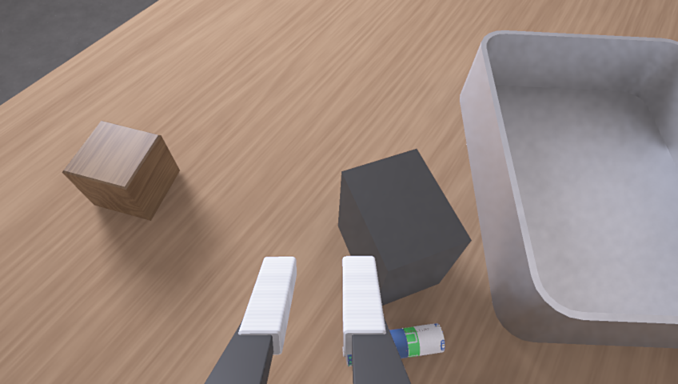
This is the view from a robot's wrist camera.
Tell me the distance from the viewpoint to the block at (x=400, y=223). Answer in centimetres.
about 18.6 centimetres
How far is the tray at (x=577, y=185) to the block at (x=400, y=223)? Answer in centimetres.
about 15.5 centimetres
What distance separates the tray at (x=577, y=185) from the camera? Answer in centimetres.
about 26.9 centimetres
